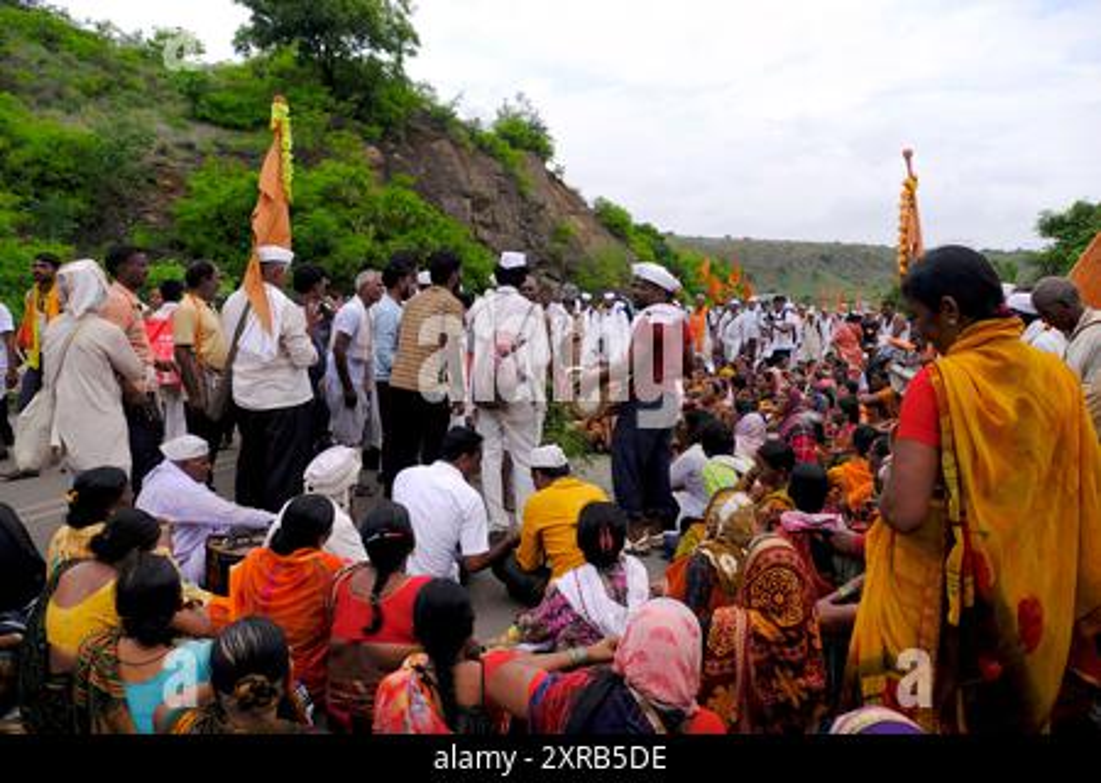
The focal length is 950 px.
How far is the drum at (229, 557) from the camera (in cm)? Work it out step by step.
Edges: (253, 530), (210, 593)
Real size ≈ 36.5 cm
Size in pixels = √((253 − 210)² + (593 − 530)²) = 76 px
Depth = focal length × real size ÷ size in pixels = 950 × 36.5 ÷ 76 = 456.2 cm
